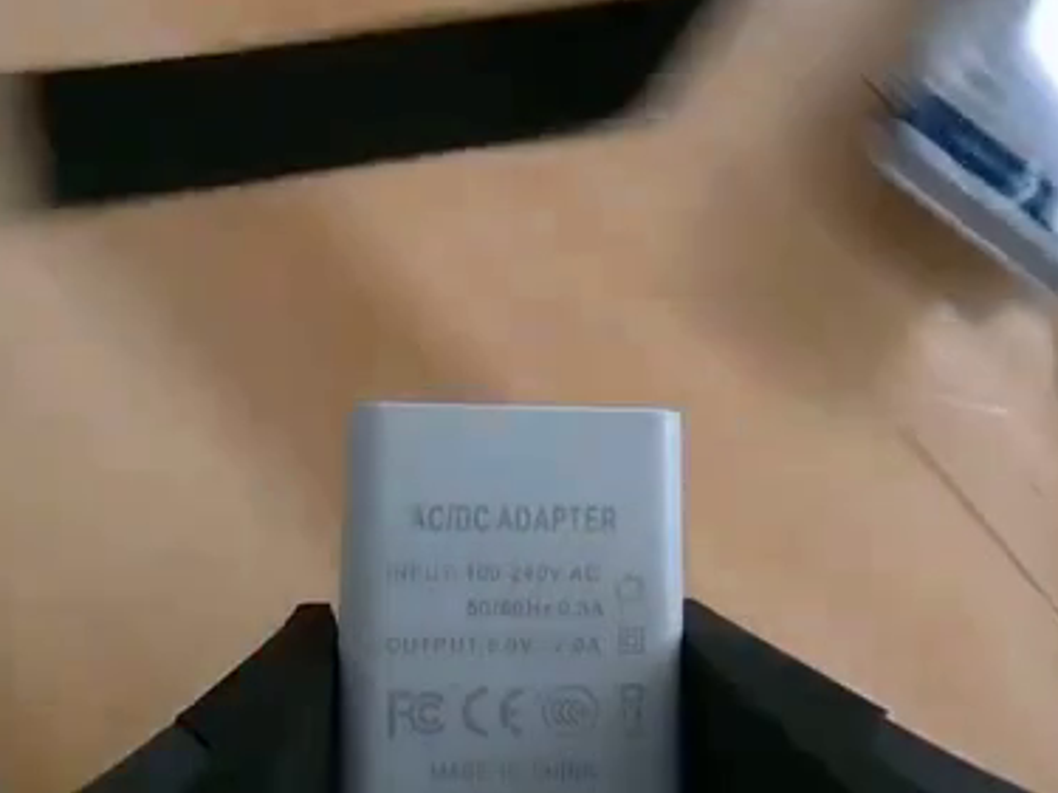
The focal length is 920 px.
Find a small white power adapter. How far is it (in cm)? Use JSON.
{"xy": [512, 594], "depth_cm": 9.1}
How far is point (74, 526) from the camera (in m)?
0.148
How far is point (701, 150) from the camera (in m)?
0.183
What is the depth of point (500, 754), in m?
0.088
